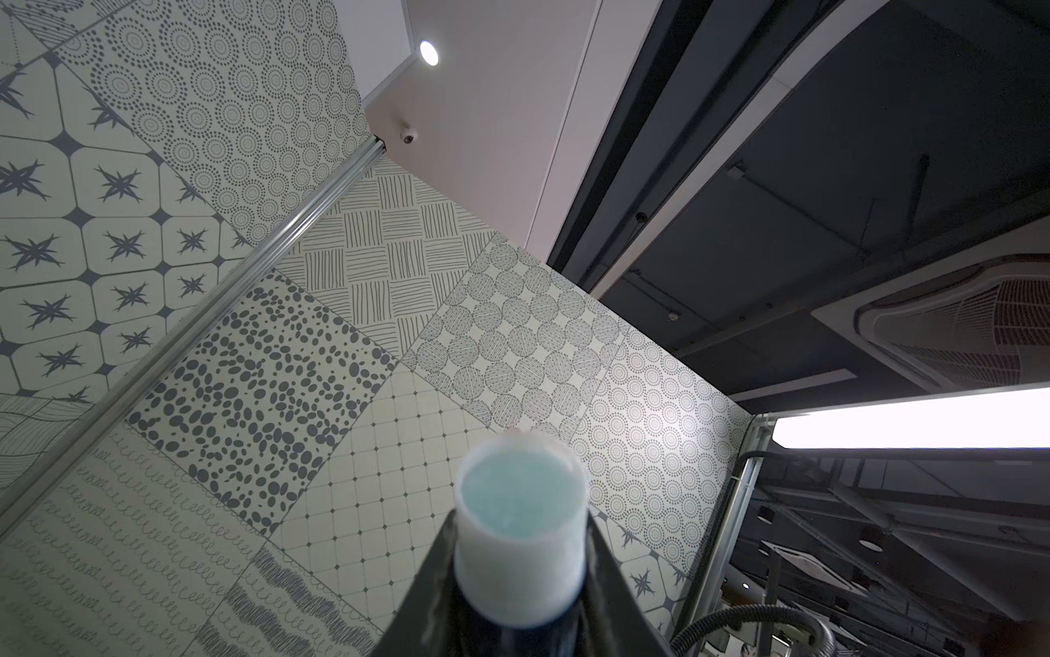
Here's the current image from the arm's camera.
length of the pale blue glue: 2 cm
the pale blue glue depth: 7 cm
